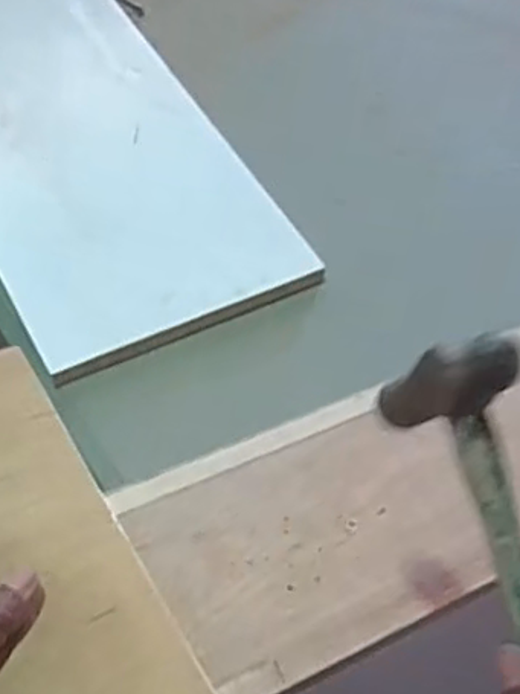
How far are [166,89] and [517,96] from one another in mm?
402

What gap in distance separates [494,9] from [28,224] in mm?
652

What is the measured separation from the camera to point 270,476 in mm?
541

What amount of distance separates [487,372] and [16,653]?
259mm

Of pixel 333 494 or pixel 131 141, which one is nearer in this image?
pixel 333 494

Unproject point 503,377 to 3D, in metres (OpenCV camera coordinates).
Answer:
(0.100, 0.014, 0.386)

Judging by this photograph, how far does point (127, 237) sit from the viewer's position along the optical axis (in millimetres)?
928

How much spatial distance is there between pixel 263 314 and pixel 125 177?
24.7cm

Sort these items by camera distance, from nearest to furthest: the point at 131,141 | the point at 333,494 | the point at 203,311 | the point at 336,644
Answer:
1. the point at 336,644
2. the point at 333,494
3. the point at 203,311
4. the point at 131,141

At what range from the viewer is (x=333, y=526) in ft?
1.740

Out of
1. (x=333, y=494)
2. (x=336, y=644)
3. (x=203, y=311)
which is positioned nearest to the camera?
(x=336, y=644)

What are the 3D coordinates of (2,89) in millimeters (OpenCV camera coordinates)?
(-311, -304, 1098)

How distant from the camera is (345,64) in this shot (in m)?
1.147

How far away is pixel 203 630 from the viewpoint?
468 mm

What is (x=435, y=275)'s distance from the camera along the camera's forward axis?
3.066ft

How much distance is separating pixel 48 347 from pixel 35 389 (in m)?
0.320

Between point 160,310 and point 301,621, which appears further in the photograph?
point 160,310

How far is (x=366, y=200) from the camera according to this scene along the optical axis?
1.013m

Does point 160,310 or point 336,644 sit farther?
point 160,310

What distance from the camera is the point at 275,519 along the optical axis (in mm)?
524

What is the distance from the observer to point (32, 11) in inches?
47.84

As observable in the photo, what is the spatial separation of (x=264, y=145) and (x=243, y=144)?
2.5 centimetres

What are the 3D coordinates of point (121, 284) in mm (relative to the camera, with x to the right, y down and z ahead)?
(-137, -59, 883)
